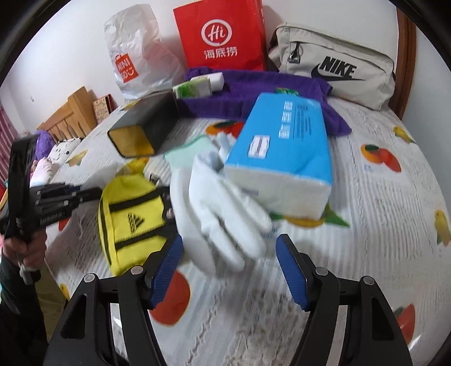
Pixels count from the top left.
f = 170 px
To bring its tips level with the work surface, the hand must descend 2.2 centimeters.
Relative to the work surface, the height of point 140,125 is 5.6 centimeters.
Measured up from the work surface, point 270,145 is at 5.7 centimeters.
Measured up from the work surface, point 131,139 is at 3.5 centimeters.
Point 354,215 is 0.0 centimeters above the work surface.
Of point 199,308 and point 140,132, point 199,308 is lower.
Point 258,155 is 5.6 centimeters above the work surface.
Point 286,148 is 5.7 centimeters above the work surface.
